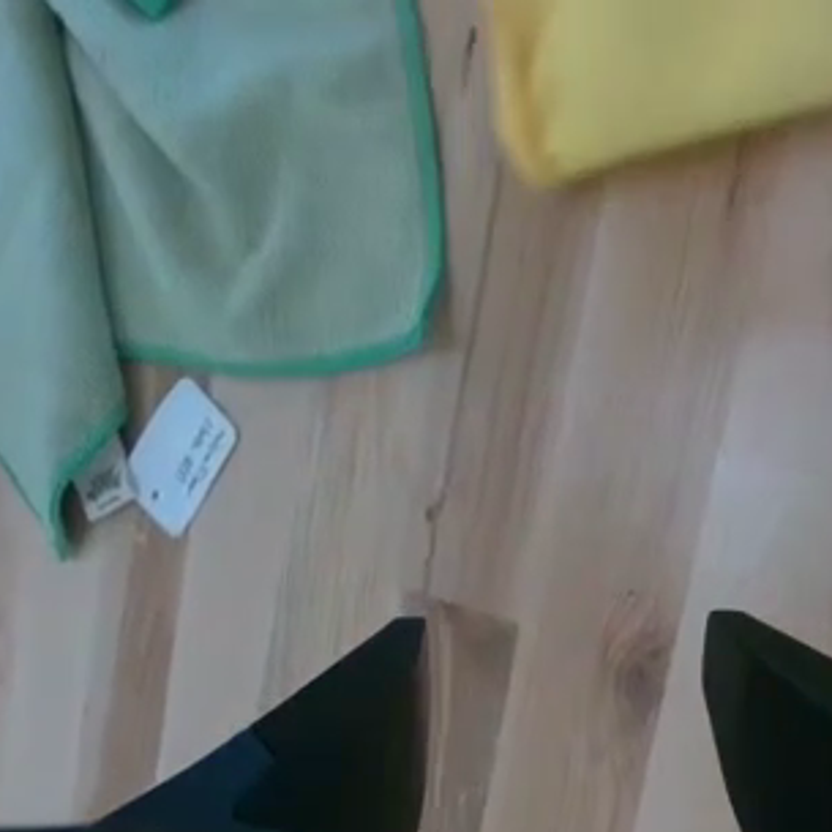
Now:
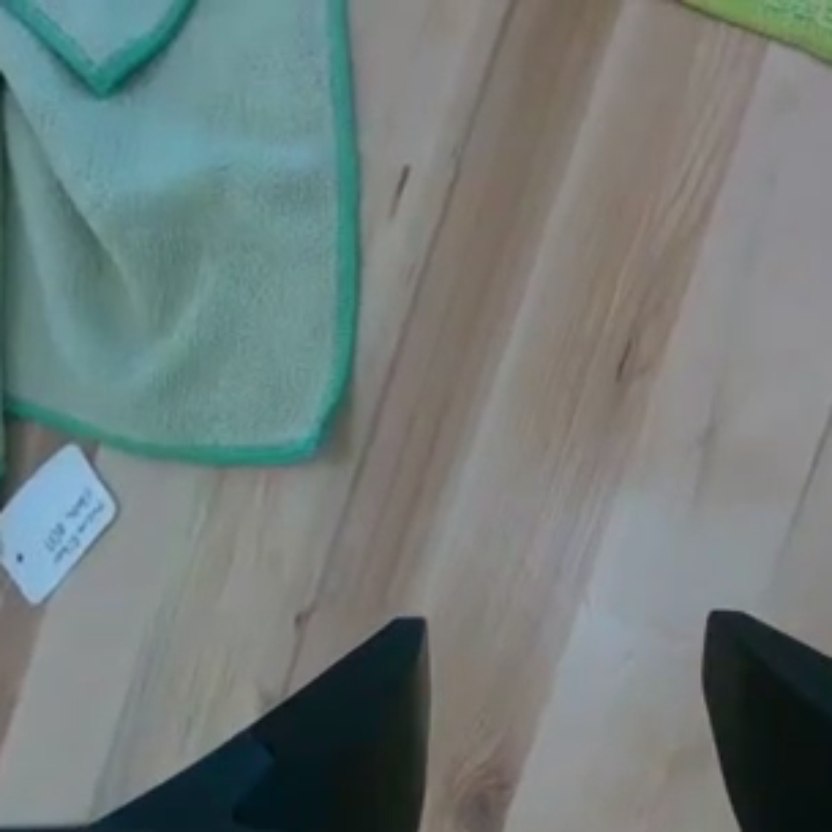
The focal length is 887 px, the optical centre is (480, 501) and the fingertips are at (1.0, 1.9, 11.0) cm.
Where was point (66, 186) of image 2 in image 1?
[138, 120]
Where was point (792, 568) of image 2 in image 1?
out of view
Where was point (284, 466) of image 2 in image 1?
[392, 362]
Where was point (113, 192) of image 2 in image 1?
[182, 116]
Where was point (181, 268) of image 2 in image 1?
[261, 181]
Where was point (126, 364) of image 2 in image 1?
[223, 288]
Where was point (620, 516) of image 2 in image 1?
[750, 356]
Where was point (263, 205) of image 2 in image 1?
[331, 100]
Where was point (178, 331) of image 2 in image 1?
[268, 245]
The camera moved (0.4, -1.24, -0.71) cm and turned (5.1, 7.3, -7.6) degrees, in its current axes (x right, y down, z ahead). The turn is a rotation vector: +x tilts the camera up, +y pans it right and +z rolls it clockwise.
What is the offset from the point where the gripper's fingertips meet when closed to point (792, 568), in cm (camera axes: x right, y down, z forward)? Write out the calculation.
Match in image 1: out of view, so can't triangulate
Estimated depth ~ 21.4 cm
Right of the camera = (x - centre x) * depth / focal length = (792 - 480) * 21.4 / 887 = 7.5 cm
Down from the camera = (y - centre y) * depth / focal length = (568 - 501) * 21.4 / 887 = 1.6 cm
Offset = (right, down, depth) - fingertips = (7.5, 1.6, 21.4) - (1.0, 1.9, 11.0) = (6.5, -0.3, 10.4) cm
Would the fingertips close on that exact spot? no
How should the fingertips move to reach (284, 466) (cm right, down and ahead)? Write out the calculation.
Match in image 1: (392, 362)
Lens distortion: small
Corrected for the turn = (392, 362) rotated by (-5.1, -7.3, 7.6) degrees = (292, 422)
Parallax in y = 422 - 466 = -44 px
Pixels from centre = 422 - 501 = -79 px
Depth = (focal length * move down - pixels from centre * move ahead) / parallax = (887 * (-1.24) - (-79) * (-0.71)) / (-44) = (-1099.88 - 56.09) / (-44) = -1155.97 / (-44) = 26.3 cm
Right of the camera = (x - centre x) * depth / focal length = (284 - 480) * 26.3 / 887 = -5.8 cm
Down from the camera = (y - centre y) * depth / focal length = (466 - 501) * 26.3 / 887 = -1.0 cm
Offset = (right, down, depth) - fingertips = (-5.8, -1.0, 26.3) - (1.0, 1.9, 11.0) = (-6.8, -2.9, 15.3) cm
Would the fingertips close on that exact spot? no
